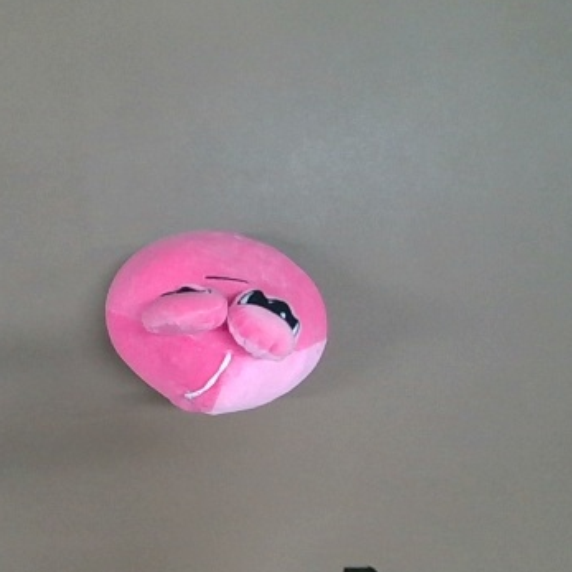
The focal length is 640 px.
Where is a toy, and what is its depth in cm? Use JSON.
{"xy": [215, 317], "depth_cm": 44.6}
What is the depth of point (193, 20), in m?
0.583
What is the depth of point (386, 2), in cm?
57.5
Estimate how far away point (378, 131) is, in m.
0.595
